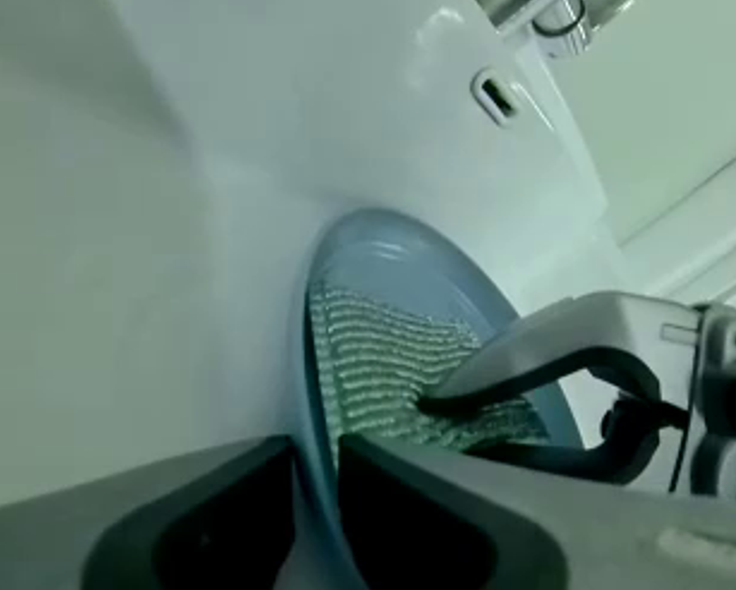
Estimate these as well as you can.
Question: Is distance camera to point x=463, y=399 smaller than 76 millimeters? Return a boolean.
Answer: false

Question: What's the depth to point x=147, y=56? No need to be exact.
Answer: I'd say 101 millimeters.

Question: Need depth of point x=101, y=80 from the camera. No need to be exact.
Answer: 97 millimeters.

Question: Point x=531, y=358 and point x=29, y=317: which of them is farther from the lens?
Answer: Point x=531, y=358.

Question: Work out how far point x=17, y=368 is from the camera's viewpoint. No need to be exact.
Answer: It's roughly 67 millimeters from the lens.

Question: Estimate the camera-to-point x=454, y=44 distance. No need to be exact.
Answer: It's roughly 158 millimeters from the lens.

